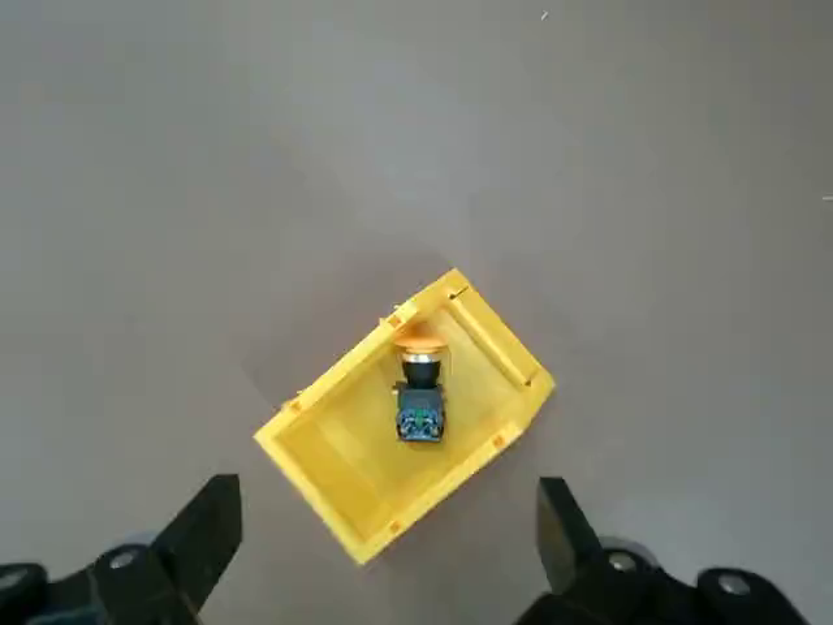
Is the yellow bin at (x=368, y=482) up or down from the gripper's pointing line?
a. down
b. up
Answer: a.
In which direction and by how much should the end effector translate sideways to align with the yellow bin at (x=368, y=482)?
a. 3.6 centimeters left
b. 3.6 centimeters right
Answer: a.
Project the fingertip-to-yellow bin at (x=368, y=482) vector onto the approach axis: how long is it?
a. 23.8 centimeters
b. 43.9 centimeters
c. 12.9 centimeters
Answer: a.
